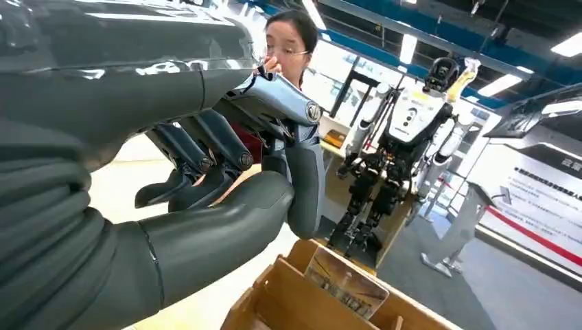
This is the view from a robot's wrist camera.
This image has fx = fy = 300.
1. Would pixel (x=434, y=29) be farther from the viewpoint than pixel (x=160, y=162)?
yep
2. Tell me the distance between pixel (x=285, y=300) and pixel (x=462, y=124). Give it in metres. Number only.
1.74
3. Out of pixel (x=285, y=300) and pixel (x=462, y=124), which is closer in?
pixel (x=285, y=300)
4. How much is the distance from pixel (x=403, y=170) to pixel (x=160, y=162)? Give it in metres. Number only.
1.60
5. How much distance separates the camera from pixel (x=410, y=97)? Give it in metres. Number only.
1.76
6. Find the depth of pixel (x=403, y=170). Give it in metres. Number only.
1.87
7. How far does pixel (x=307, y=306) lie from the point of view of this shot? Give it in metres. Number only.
0.21
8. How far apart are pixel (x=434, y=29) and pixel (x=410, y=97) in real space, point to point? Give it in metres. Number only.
1.88
